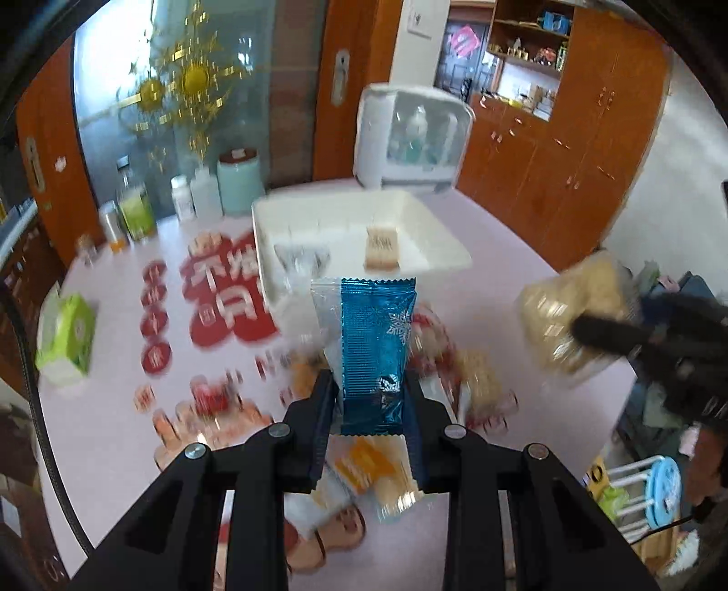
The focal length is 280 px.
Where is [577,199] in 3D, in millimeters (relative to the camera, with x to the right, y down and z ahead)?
(1383, -698, 1299)

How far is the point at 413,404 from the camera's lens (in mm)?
96

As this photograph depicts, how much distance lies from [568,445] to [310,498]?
0.373 metres

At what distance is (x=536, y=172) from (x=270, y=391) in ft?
6.726

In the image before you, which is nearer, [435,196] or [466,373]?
[466,373]

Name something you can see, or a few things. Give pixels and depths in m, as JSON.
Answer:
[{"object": "blue snack packet", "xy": [376, 355], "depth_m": 0.109}]

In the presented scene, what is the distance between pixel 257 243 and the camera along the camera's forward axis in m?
0.370

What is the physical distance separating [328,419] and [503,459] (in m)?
0.064

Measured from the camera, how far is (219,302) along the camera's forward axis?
1.313 feet

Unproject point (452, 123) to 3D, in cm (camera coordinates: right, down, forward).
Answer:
(21.8, -44.0, 53.7)

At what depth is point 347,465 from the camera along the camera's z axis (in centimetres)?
24.8

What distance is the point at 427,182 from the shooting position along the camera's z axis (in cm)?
64.9

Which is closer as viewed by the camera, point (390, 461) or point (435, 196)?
point (390, 461)

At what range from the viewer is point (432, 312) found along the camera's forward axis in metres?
0.442

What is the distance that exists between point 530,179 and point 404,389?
2090 mm

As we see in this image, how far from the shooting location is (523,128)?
4.622 feet

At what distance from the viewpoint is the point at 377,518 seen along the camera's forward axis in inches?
9.36

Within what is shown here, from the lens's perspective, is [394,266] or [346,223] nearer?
[394,266]
